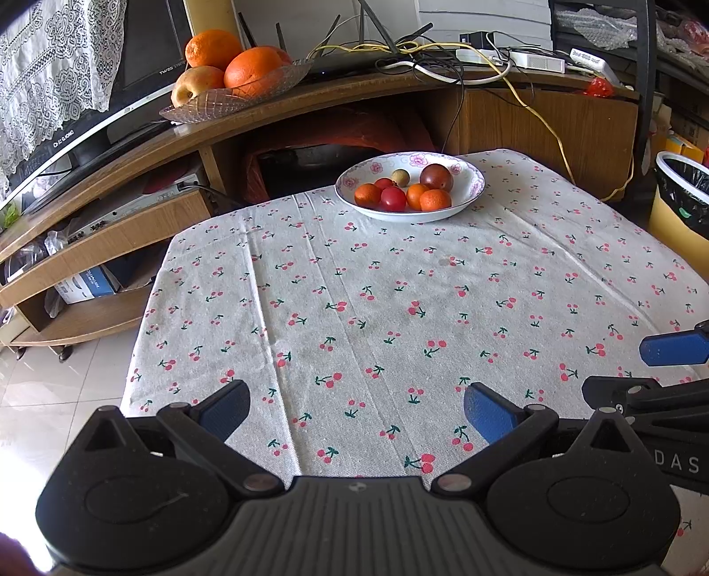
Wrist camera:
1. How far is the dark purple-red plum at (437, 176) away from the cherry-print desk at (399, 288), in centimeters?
around 16.7 centimetres
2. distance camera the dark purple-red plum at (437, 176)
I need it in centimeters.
around 36.2 centimetres
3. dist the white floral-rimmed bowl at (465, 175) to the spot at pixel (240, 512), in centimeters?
around 42.9 centimetres
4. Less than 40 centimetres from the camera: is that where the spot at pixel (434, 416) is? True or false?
true
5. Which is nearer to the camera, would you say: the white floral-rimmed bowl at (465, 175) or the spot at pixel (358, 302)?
the spot at pixel (358, 302)
